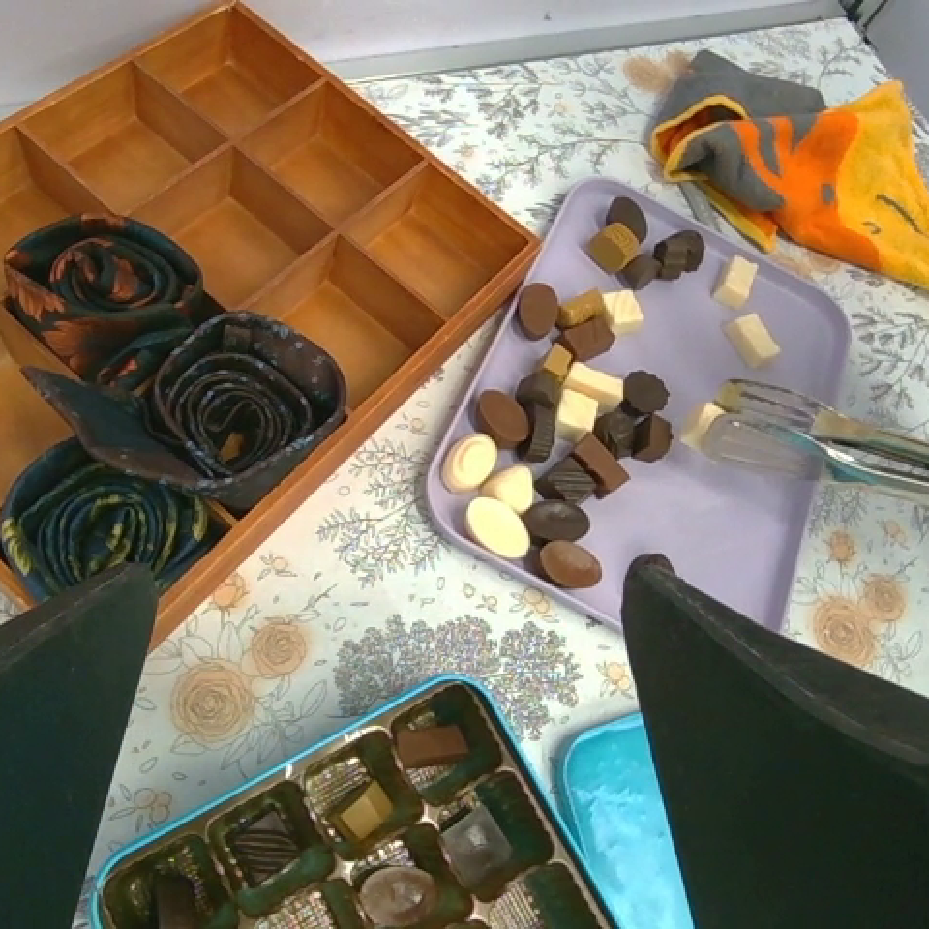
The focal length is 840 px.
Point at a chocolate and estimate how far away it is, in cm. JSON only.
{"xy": [569, 566], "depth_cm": 44.5}
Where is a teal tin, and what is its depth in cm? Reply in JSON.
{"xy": [364, 813], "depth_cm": 36.6}
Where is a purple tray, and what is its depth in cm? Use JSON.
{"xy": [713, 513], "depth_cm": 50.1}
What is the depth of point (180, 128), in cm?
50.3
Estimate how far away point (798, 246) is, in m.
0.618
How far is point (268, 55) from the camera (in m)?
0.532
